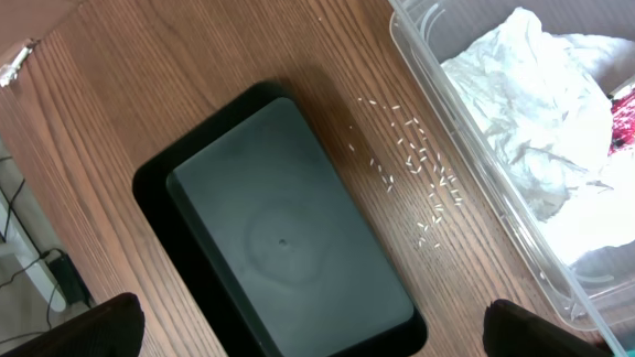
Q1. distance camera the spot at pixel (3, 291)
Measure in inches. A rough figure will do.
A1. About 64in from the camera.

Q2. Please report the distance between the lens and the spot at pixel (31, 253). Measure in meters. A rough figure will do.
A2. The camera is 1.57m from the spot at pixel (31, 253).

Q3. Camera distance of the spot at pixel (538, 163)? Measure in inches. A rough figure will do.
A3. Roughly 9in from the viewpoint.

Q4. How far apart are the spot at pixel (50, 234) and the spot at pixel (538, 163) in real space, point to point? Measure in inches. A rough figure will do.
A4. Just about 75in.

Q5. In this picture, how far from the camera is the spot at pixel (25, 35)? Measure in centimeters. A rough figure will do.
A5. About 39cm from the camera.

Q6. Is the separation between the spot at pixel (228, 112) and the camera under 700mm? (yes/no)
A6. yes

